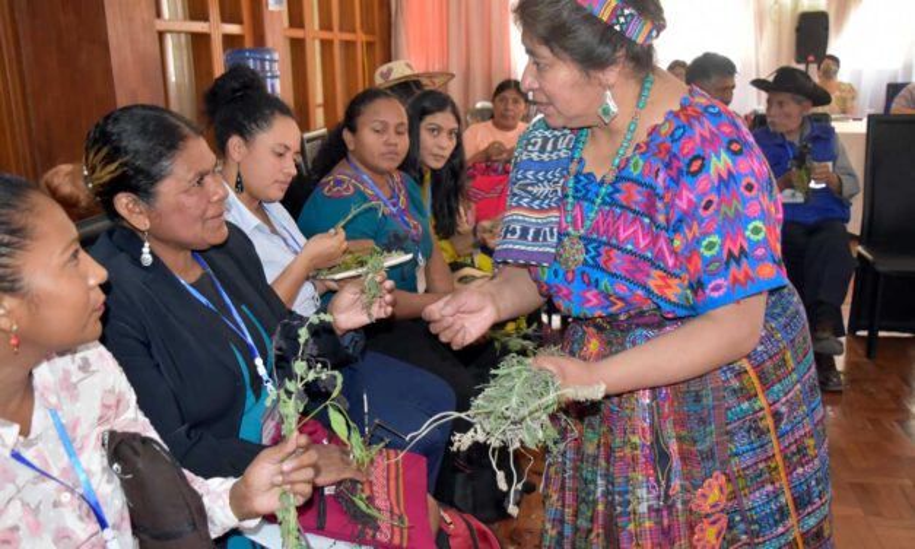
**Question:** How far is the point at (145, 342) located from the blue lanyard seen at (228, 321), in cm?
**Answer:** 21

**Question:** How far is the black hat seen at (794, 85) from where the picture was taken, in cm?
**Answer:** 449

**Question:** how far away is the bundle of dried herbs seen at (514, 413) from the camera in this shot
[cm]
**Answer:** 225

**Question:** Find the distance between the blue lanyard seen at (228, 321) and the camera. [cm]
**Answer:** 265

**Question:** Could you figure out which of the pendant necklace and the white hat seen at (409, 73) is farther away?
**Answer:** white hat

